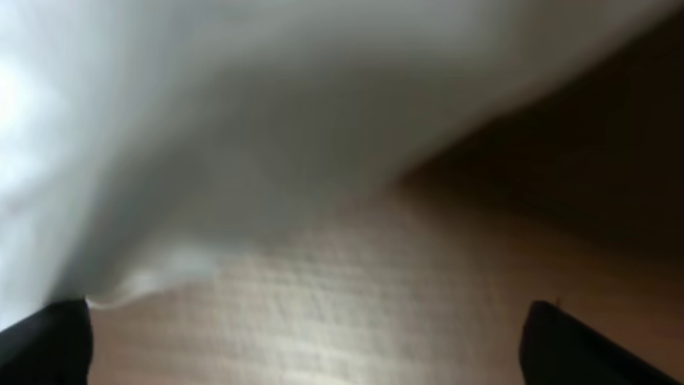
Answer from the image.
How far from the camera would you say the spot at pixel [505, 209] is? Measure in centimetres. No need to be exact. 13 centimetres
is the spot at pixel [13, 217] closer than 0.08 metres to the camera no
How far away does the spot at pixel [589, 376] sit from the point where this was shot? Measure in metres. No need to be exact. 0.08 metres
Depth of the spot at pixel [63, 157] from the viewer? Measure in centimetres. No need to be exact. 14 centimetres
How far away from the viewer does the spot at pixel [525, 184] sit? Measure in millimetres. 124 millimetres
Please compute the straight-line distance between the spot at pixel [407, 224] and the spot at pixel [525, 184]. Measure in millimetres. 30 millimetres
